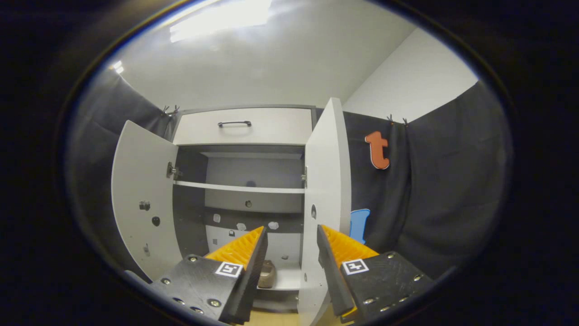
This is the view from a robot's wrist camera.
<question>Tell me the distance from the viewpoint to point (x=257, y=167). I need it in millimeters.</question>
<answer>694</answer>
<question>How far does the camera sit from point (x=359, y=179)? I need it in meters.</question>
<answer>0.768</answer>
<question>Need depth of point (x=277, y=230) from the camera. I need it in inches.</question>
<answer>25.7</answer>
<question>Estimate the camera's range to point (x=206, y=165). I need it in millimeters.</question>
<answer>661</answer>
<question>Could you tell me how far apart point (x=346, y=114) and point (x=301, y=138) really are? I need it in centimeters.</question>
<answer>67.1</answer>
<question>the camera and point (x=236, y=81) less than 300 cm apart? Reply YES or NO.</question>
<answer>YES</answer>
